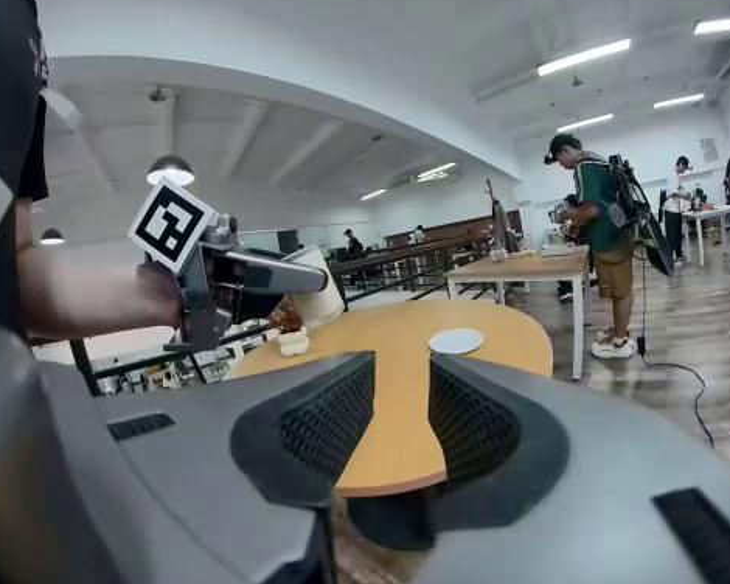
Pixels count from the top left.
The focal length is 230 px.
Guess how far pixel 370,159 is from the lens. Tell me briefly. Roughly 5.45m from the viewpoint.
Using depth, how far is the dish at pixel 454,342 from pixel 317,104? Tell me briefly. Approximately 1.76m.
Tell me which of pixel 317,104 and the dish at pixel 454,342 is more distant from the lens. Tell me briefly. That would be pixel 317,104.
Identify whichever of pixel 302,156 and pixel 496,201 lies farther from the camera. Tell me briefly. pixel 302,156
